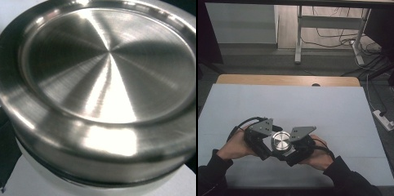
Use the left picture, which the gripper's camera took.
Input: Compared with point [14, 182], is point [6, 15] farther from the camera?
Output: Yep
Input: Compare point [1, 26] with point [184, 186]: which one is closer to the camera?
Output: Point [184, 186]
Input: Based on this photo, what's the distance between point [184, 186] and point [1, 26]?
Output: 35 centimetres
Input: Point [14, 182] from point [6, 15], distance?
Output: 30 centimetres
